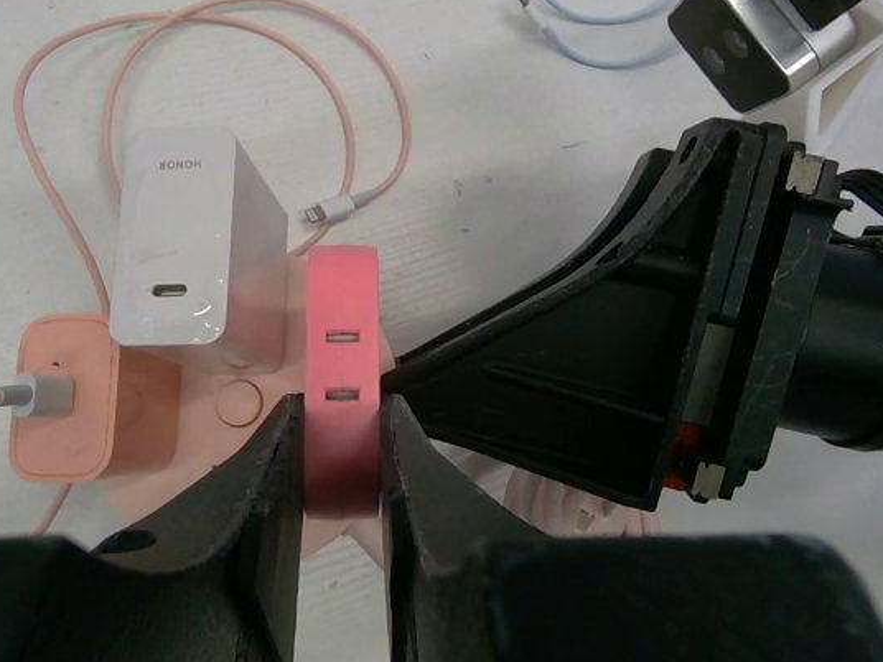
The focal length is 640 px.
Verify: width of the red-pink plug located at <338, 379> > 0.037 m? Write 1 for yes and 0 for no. 0
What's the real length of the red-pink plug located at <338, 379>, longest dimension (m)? 0.059
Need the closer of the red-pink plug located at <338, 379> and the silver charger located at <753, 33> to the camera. red-pink plug
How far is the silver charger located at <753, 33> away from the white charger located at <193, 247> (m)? 0.156
